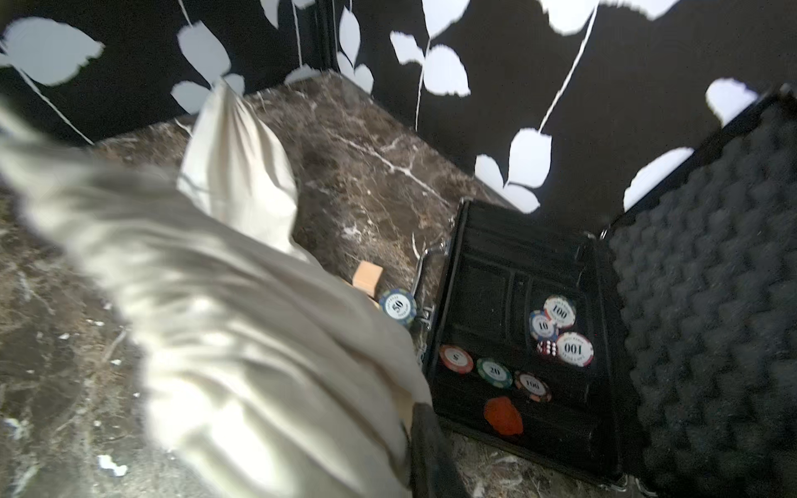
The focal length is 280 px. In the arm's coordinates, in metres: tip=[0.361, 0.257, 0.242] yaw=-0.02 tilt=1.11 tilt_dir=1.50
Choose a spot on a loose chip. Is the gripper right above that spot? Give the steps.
Loose chip: at (398, 304)
Going straight down, the gripper lands at: (372, 456)
Error right in the image: about 0.018 m
Error up in the image: about 0.119 m
Image right, in the arm's axes = (cos(yaw), sin(yaw)) = (cos(-0.02), sin(-0.02)) = (1.000, -0.020)
Image up, in the arm's axes = (-sin(yaw), cos(yaw)) = (0.020, 1.000)
Move = error right * image right + error up * image up = 0.018 * (1.000, -0.020) + 0.119 * (0.020, 1.000) = (0.020, 0.119) m
New position = tip + move = (0.361, 0.257) + (0.020, 0.119) = (0.381, 0.376) m
Distance to move = sqrt(0.020^2 + 0.119^2) = 0.121 m
Lined up (within 0.02 m)? 0.121 >= 0.02, so no
